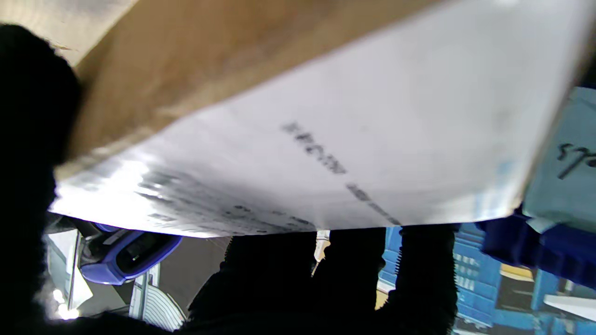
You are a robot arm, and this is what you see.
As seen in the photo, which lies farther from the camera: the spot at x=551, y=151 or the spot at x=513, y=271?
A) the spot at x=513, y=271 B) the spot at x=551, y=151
A
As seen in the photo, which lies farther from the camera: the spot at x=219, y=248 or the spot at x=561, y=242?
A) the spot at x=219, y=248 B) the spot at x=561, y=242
A
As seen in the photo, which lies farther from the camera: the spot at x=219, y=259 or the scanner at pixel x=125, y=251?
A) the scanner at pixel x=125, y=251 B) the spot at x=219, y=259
B
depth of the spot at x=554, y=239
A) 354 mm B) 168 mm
B
